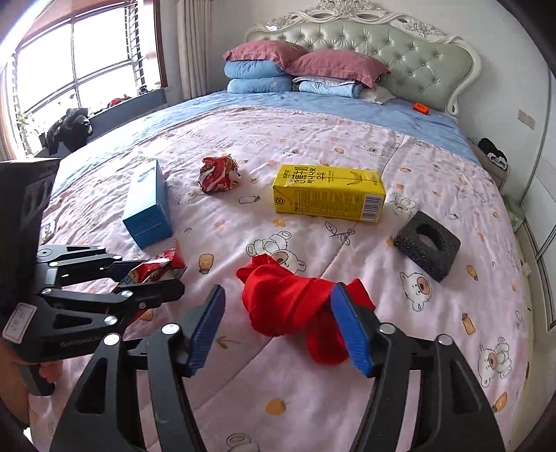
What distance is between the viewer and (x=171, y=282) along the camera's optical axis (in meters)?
0.14

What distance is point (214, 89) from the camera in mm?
1862

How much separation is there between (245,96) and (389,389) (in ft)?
5.17

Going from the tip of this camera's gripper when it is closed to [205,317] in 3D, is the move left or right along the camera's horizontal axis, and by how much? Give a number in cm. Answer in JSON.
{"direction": "left", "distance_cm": 3.2}

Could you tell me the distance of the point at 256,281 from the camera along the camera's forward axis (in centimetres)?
13.6

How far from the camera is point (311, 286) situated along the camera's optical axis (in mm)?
132

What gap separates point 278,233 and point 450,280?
7.52 inches

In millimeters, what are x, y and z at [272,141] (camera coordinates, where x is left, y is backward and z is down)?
(10, -417, -193)

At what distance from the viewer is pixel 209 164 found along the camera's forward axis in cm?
24.1

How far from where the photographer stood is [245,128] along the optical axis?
0.51 m

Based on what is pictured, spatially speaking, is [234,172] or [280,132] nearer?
[234,172]

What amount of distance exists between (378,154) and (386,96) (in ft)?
3.82

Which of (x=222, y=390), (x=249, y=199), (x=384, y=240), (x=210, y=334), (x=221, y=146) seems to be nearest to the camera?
(x=210, y=334)

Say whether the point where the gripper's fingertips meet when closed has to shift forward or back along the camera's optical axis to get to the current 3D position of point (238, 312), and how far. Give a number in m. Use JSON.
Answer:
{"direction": "forward", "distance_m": 0.027}

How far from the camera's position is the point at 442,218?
0.747 ft

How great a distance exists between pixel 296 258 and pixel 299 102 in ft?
3.09

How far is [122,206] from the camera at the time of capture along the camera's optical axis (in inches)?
11.19

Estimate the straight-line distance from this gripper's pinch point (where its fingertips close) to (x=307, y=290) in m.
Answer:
0.02

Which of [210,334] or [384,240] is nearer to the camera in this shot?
[210,334]

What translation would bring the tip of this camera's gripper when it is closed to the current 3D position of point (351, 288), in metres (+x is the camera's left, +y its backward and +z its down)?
(-0.048, -0.004, 0.000)

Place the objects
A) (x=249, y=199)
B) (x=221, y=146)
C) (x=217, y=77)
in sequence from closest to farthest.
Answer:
(x=249, y=199) < (x=221, y=146) < (x=217, y=77)

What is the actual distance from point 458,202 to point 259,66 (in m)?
1.54

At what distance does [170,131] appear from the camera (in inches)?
23.04

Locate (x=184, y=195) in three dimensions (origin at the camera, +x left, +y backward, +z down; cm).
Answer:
(13.4, -28.7, -5.5)

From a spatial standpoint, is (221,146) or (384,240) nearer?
(384,240)

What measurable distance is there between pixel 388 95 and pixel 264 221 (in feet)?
4.91

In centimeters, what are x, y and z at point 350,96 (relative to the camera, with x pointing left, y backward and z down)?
(-43.1, -101.6, -80.7)
